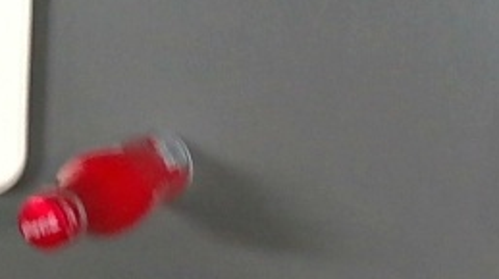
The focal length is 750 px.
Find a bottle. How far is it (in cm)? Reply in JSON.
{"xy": [105, 193], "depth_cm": 40.8}
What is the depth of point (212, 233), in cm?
54.8
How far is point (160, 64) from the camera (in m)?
0.52
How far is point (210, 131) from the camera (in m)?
0.53
